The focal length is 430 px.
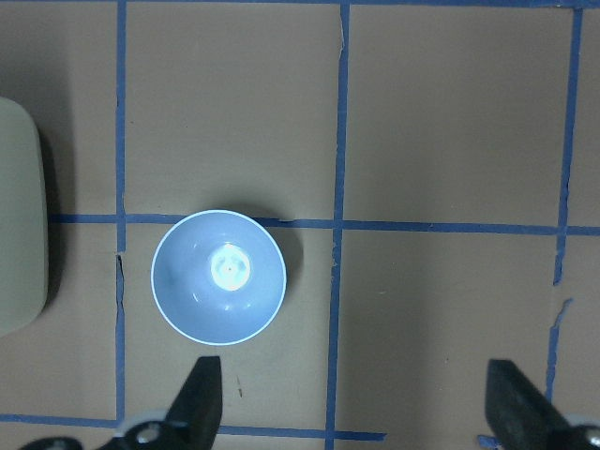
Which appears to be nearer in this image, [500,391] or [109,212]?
[500,391]

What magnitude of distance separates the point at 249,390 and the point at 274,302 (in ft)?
0.411

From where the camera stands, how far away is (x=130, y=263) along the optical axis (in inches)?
19.52

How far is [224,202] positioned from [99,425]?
0.303 meters

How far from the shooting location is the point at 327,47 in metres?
0.465

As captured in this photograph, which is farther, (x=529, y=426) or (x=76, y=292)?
(x=76, y=292)

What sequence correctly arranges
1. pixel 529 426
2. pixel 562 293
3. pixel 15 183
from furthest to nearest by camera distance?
pixel 562 293
pixel 15 183
pixel 529 426

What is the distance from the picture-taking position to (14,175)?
1.409ft

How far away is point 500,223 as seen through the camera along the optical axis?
1.549ft

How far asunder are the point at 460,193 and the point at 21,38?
0.512m

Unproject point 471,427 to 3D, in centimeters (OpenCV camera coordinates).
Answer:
(19.1, 22.8, 49.1)

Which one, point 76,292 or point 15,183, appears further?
point 76,292

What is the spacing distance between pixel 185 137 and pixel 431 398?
402 mm

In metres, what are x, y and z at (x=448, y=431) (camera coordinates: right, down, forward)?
(0.166, 0.233, 0.493)

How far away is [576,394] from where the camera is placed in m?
0.482

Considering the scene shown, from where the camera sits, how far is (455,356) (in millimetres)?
486

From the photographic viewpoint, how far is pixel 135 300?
19.65 inches

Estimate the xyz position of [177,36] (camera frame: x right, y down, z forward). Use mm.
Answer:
(-135, -207, 471)

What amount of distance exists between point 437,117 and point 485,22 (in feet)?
0.359

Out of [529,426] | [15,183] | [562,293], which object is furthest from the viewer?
[562,293]

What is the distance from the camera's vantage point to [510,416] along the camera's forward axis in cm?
12.6

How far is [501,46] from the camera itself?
45.7 cm

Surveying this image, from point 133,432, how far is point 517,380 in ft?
0.350
